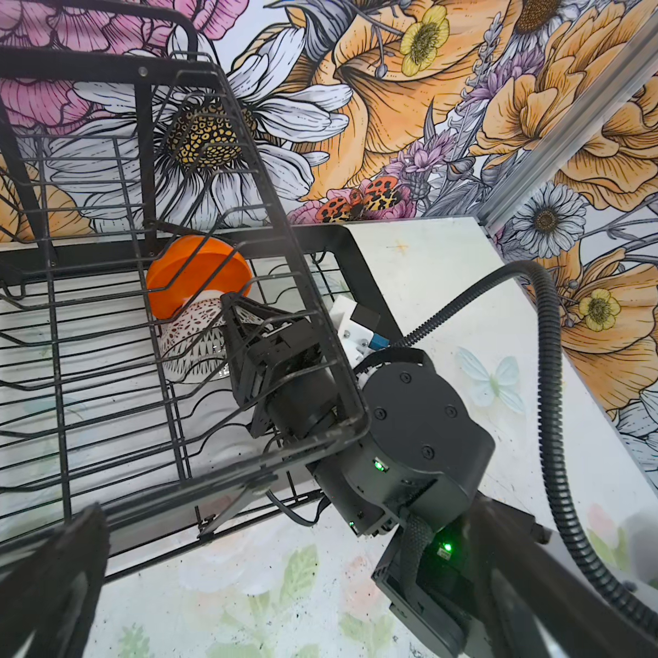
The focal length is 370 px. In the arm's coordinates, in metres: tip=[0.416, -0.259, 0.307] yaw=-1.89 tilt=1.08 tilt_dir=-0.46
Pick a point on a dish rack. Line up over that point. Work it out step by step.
Dish rack: at (30, 426)
Going straight down, the gripper lands at: (200, 570)
Gap right in the image ≈ -0.168 m
Gap up in the image ≈ 0.107 m
Image right, in the arm's axes = (cos(yaw), sin(yaw)) = (cos(-1.89), sin(-1.89)) = (-0.314, -0.949)
Image up, in the arm's axes = (-sin(yaw), cos(yaw)) = (0.949, -0.314)
Move = gap right × image right + gap up × image up = -0.168 × (-0.314, -0.949) + 0.107 × (0.949, -0.314) = (0.154, 0.126) m
Goal = tip + move = (0.416, -0.259) + (0.154, 0.126) = (0.570, -0.133) m
Distance to move = √(0.154² + 0.126²) = 0.199 m
Lined up before the move (within 0.02 m)? 0.199 ≥ 0.02, so no
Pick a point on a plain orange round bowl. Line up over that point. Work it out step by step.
Plain orange round bowl: at (213, 256)
Going straight down, the gripper lands at: (200, 570)
Gap right in the image ≈ -0.026 m (as if seen from straight overhead; perspective puts the point's pixel right of the landing spot)
Gap up in the image ≈ 0.241 m
Image right, in the arm's axes = (cos(yaw), sin(yaw)) = (cos(-1.89), sin(-1.89)) = (-0.314, -0.949)
Image up, in the arm's axes = (-sin(yaw), cos(yaw)) = (0.949, -0.314)
Move = gap right × image right + gap up × image up = -0.026 × (-0.314, -0.949) + 0.241 × (0.949, -0.314) = (0.237, -0.051) m
Goal = tip + move = (0.416, -0.259) + (0.237, -0.051) = (0.653, -0.310) m
Distance to move = √(0.237² + (-0.051)²) = 0.242 m
Lined up before the move (within 0.02 m)? 0.242 ≥ 0.02, so no
